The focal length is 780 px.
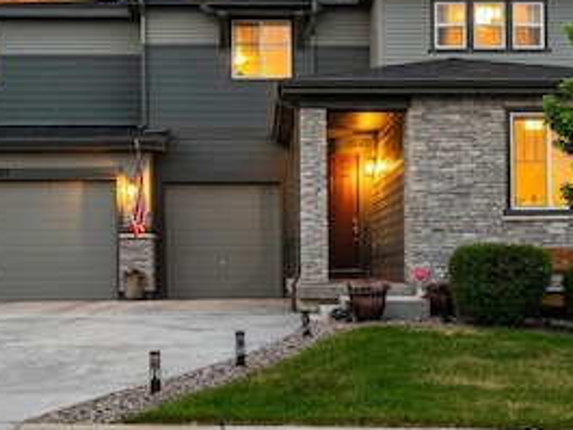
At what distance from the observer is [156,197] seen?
20.1 metres

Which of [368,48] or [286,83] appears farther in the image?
[368,48]

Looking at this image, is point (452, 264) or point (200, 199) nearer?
point (452, 264)

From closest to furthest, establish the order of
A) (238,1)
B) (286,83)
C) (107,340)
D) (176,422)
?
(176,422) < (107,340) < (286,83) < (238,1)

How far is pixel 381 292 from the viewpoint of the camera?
12.8 m

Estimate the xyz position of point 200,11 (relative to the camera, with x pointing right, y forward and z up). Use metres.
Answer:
(-2.21, 20.62, 5.19)

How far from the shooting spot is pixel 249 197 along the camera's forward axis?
20.5 meters

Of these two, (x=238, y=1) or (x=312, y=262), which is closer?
(x=312, y=262)

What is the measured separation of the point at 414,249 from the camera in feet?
48.4

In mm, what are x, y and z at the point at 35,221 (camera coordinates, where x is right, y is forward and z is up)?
(-6210, 19552, -191)

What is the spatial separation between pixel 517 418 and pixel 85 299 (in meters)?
14.0

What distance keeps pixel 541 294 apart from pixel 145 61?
12.5 meters

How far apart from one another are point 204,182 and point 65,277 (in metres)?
4.23

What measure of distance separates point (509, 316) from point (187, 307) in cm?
716

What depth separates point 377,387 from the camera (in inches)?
333

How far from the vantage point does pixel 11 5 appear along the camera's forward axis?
21201mm

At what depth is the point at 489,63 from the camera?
57.7 ft

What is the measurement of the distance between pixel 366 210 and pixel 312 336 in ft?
27.3

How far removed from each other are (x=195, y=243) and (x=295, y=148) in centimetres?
410

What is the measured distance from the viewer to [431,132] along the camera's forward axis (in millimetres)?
15045

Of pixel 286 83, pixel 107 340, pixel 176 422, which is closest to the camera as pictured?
pixel 176 422

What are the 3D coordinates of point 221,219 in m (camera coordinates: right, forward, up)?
(-1.68, 20.46, -0.14)

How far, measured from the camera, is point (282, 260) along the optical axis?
20285 mm
